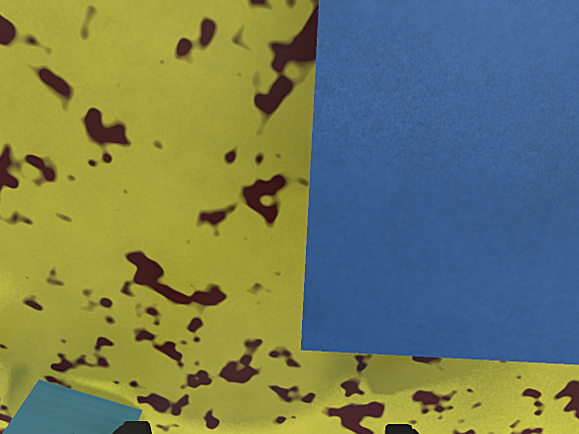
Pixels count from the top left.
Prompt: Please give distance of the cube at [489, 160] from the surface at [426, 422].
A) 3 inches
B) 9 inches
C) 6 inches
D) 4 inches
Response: D

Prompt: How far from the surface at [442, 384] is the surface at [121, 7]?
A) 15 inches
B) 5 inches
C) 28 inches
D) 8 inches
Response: B

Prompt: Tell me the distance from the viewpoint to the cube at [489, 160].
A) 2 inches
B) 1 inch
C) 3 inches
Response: A

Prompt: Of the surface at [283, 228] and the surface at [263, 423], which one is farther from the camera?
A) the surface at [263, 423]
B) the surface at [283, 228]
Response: A

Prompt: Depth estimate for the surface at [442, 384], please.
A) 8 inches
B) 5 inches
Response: B

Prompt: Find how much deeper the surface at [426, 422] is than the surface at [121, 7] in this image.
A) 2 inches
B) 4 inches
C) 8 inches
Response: A

